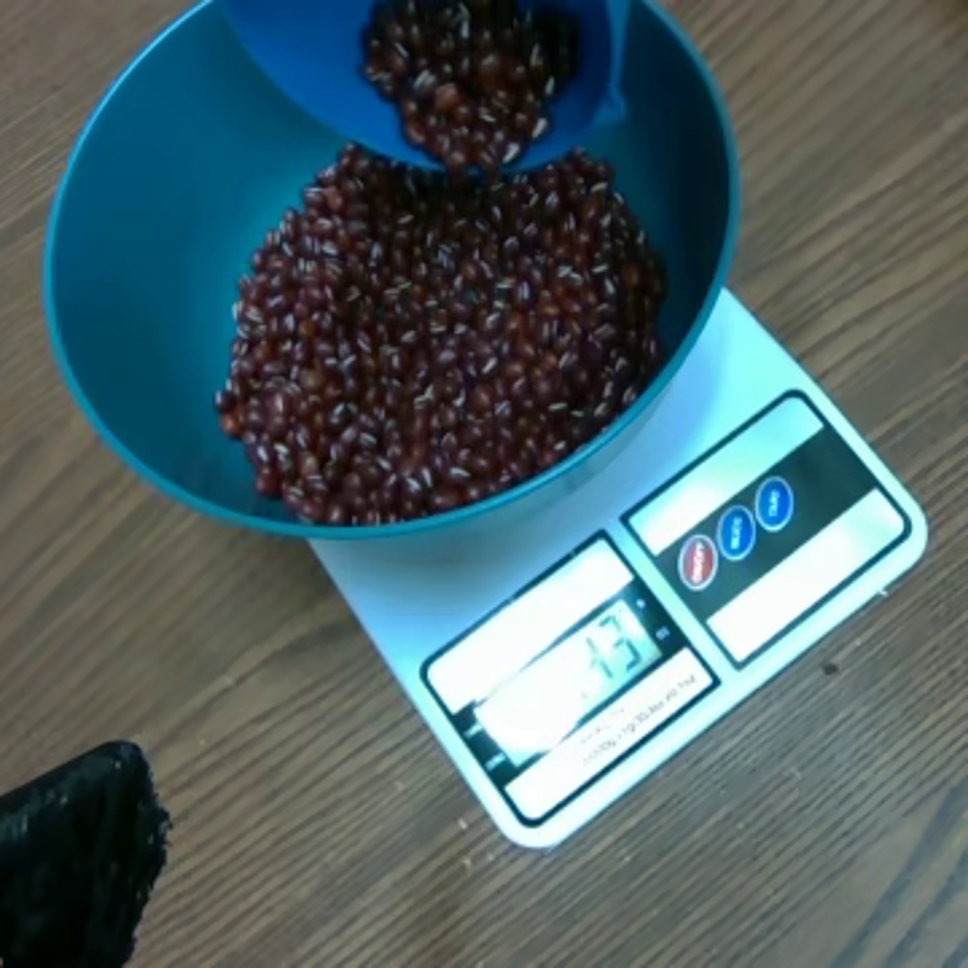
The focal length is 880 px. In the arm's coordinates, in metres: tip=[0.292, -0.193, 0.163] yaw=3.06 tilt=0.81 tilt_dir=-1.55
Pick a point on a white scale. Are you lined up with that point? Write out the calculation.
White scale: pixel (579, 630)
Where the gripper would land if lowered vertically: (641, 801)
Gap right in the picture ~ -0.017 m
Gap up in the picture ~ 0.047 m
Picture right, in the arm's axes = (cos(yaw), sin(yaw)) = (cos(3.06), sin(3.06)) = (-0.997, 0.082)
Picture up, in the arm's axes = (-sin(yaw), cos(yaw)) = (-0.082, -0.997)
Move = gap right * picture right + gap up * picture up = -0.017 * (-0.997, 0.082) + 0.047 * (-0.082, -0.997) = (0.013, -0.048) m
New position = tip + move = (0.292, -0.193) + (0.013, -0.048) = (0.305, -0.241) m
Length of the move = sqrt(0.013**2 + (-0.048)**2) = 0.050 m
Lined up (within 0.02 m)? 0.050 >= 0.02, so no
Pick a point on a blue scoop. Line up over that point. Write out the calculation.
Blue scoop: pixel (329, 84)
Where the gripper would land if lowered vertically: (641, 801)
Gap right in the picture ~ -0.071 m
Gap up in the picture ~ 0.163 m
Picture right, in the arm's axes = (cos(yaw), sin(yaw)) = (cos(3.06), sin(3.06)) = (-0.997, 0.082)
Picture up, in the arm's axes = (-sin(yaw), cos(yaw)) = (-0.082, -0.997)
Move = gap right * picture right + gap up * picture up = -0.071 * (-0.997, 0.082) + 0.163 * (-0.082, -0.997) = (0.057, -0.168) m
New position = tip + move = (0.292, -0.193) + (0.057, -0.168) = (0.349, -0.361) m
Length of the move = sqrt(0.057**2 + (-0.168)**2) = 0.177 m
Already lined up (within 0.02 m)? 0.177 >= 0.02, so no
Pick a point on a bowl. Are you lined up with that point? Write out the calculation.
Bowl: pixel (197, 159)
Where the gripper would land if lowered vertically: (641, 801)
Gap right in the picture ~ -0.124 m
Gap up in the picture ~ 0.172 m
Picture right, in the arm's axes = (cos(yaw), sin(yaw)) = (cos(3.06), sin(3.06)) = (-0.997, 0.082)
Picture up, in the arm's axes = (-sin(yaw), cos(yaw)) = (-0.082, -0.997)
Move = gap right * picture right + gap up * picture up = -0.124 * (-0.997, 0.082) + 0.172 * (-0.082, -0.997) = (0.110, -0.182) m
New position = tip + move = (0.292, -0.193) + (0.110, -0.182) = (0.402, -0.375) m
Length of the move = sqrt(0.110**2 + (-0.182)**2) = 0.213 m
Lined up (within 0.02 m)? 0.213 >= 0.02, so no
